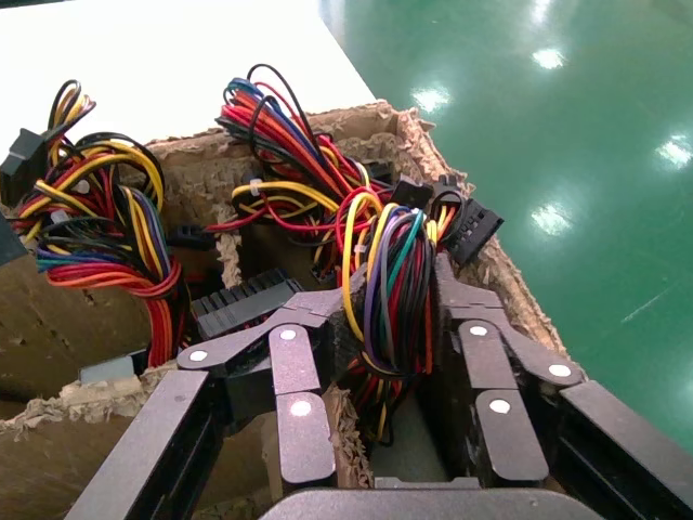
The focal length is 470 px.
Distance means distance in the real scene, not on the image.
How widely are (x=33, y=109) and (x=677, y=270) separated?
1636 millimetres

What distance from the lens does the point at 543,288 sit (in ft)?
4.49

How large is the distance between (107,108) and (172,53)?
0.15 metres

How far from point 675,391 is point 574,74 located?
1.37 m

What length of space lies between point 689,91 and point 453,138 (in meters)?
1.08

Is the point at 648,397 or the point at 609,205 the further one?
the point at 609,205

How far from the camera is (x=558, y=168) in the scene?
1638 millimetres

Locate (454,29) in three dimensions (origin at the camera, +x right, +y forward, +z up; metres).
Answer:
(0.490, 2.129, 1.046)

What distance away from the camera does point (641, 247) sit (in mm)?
1444

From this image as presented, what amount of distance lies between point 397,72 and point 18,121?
1572 millimetres

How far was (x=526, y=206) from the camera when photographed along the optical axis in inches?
60.76

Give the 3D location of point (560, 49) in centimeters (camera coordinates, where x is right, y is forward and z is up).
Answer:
(95.1, 205.4, 93.7)

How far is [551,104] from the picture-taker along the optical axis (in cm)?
183.7

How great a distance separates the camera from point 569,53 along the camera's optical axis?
204.0cm

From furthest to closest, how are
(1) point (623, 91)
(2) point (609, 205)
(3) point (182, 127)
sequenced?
1. (1) point (623, 91)
2. (2) point (609, 205)
3. (3) point (182, 127)

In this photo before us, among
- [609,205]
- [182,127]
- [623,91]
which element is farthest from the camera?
[623,91]

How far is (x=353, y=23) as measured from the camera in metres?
2.15

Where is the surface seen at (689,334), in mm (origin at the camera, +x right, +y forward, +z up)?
(971, 1281, -210)

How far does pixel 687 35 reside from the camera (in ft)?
6.98

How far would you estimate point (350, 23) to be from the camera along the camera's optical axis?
215.2cm

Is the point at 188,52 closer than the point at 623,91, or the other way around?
the point at 188,52

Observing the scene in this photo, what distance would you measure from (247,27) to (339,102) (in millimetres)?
237
